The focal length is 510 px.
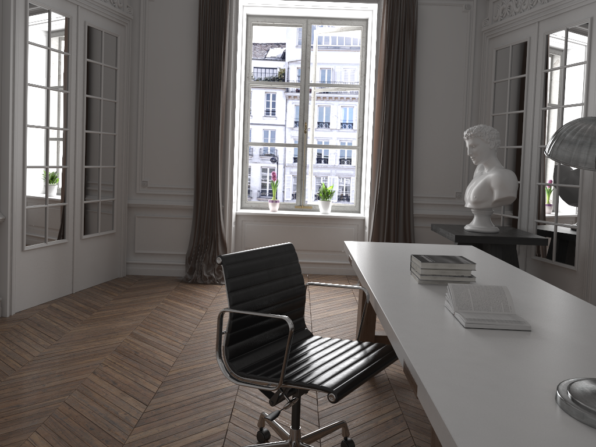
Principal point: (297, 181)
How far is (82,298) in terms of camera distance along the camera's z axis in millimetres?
4612

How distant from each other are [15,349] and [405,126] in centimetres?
398

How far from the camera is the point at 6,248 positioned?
3992 mm

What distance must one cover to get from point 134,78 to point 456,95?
347 centimetres

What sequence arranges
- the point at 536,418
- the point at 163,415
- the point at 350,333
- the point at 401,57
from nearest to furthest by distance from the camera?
the point at 536,418, the point at 163,415, the point at 350,333, the point at 401,57

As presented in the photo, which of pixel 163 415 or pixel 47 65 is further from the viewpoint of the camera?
pixel 47 65

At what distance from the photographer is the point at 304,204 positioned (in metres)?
6.23

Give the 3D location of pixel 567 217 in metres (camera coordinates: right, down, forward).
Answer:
(2.24, 0.30, 4.27)

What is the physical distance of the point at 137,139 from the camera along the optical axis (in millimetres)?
5536

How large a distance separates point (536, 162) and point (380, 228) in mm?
1653

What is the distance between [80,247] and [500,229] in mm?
3867

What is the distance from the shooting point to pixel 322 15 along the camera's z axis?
6.04m

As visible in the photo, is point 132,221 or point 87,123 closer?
point 87,123

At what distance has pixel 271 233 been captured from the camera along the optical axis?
594 centimetres

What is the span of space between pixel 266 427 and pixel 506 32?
4.29 m

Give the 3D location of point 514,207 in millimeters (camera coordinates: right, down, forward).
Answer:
(2065, 245, 4901)

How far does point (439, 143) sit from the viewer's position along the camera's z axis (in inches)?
218

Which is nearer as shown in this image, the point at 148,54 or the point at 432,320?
the point at 432,320

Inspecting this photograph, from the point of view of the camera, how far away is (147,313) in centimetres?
424

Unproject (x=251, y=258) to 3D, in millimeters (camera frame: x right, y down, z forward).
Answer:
(-190, 316, 2109)

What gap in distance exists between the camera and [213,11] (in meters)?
5.40

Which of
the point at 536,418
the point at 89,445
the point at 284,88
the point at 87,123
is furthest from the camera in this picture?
the point at 284,88

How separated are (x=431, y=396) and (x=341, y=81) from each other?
8.14 meters
